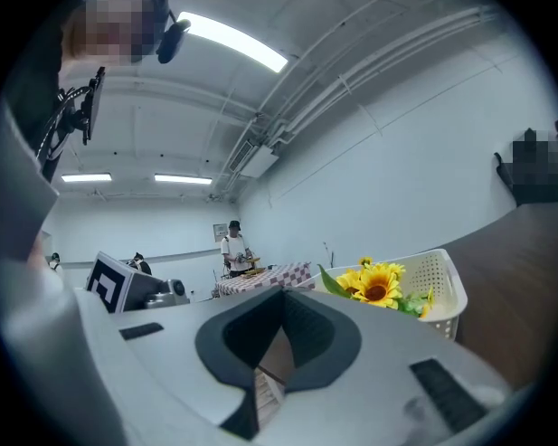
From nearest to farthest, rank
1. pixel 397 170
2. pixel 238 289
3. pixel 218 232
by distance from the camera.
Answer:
1. pixel 238 289
2. pixel 397 170
3. pixel 218 232

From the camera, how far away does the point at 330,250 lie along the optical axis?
6.986ft

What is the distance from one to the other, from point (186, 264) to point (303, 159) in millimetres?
3823

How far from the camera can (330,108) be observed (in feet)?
6.069

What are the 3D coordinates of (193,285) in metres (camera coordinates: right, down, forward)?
(-2.277, 1.680, 3.171)

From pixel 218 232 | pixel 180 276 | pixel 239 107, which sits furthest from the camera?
pixel 218 232

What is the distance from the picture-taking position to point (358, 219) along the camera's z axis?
1768 mm

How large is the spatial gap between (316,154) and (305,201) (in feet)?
2.865

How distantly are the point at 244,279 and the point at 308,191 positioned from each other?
1771 millimetres

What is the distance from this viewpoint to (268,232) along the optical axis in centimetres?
333.2

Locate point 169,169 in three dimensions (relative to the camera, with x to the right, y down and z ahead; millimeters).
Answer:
(-2628, -1255, 2646)

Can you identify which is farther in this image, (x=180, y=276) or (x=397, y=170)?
(x=180, y=276)

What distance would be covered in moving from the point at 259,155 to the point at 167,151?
197.7 cm

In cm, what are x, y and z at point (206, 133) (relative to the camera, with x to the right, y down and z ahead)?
(-143.4, -174.7, 221.5)

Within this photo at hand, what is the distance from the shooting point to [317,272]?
2324 mm

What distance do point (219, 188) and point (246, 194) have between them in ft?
2.745

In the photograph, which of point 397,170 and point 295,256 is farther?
point 295,256

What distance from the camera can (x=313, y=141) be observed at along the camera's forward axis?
7.250ft

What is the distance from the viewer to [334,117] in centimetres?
183.9

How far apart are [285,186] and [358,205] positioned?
5.068ft

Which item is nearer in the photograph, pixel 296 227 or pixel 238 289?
pixel 238 289

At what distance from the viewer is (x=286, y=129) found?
1.924 m

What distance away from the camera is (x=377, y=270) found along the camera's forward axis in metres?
0.208
